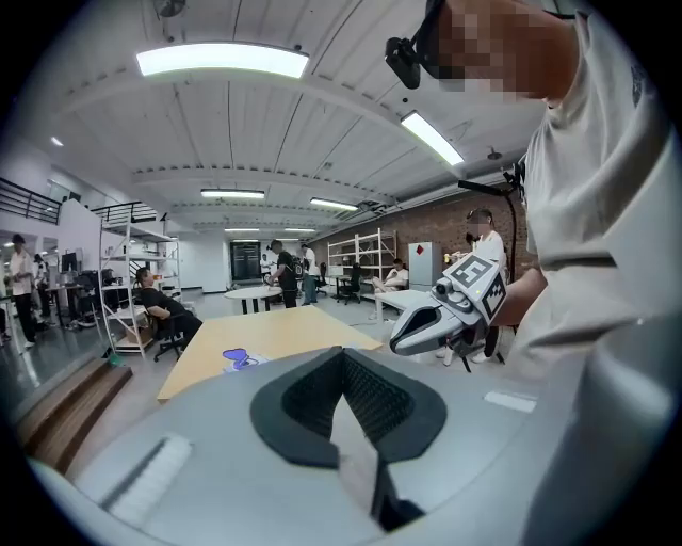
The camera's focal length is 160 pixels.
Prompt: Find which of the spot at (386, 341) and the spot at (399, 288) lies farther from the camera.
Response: spot at (399, 288)

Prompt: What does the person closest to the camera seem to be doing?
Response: Working with hand-held grippers at a table

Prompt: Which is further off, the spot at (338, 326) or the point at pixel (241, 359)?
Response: spot at (338, 326)

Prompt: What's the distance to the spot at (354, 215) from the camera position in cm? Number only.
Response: 515

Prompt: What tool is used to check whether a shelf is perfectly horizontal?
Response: A spirit level

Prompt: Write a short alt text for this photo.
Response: A fisheye view from a gripper in a large workshop, with a person holding another gripper over a wooden table.

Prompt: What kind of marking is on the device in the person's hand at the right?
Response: Black and white square markers

